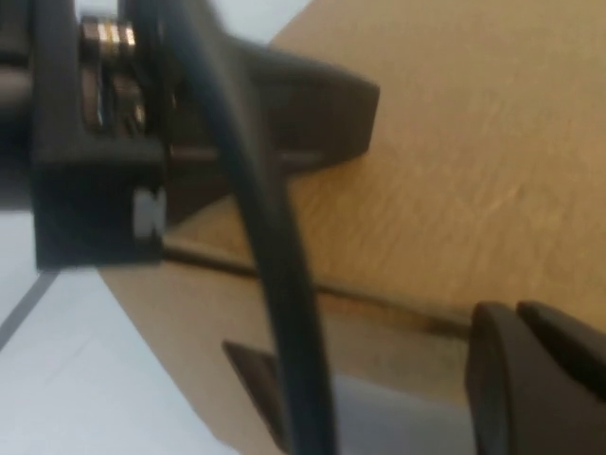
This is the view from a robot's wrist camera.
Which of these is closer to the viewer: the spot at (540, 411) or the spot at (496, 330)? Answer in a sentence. The spot at (540, 411) is closest.
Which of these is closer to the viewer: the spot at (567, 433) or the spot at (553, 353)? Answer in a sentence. The spot at (567, 433) is closest.
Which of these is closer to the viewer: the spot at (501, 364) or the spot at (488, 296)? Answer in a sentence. The spot at (501, 364) is closest.
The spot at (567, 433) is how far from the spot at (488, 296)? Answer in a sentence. It comes to 8 centimeters.
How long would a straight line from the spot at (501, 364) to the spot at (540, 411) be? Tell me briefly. 2 centimeters or so.
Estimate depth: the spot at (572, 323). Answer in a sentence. I'd estimate 10 centimeters.
